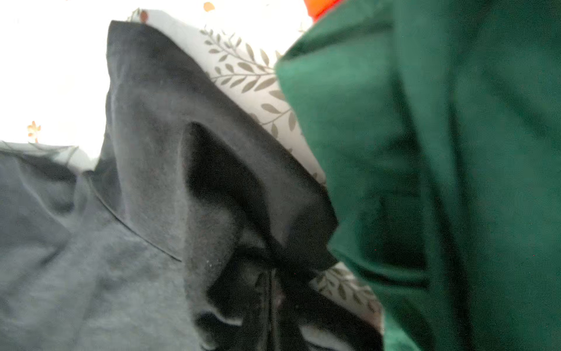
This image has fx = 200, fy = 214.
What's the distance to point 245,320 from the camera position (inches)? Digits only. 2.6
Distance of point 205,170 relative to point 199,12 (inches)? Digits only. 3.4
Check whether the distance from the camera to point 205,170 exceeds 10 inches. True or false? False.
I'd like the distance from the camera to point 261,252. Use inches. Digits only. 4.0
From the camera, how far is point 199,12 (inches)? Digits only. 4.5
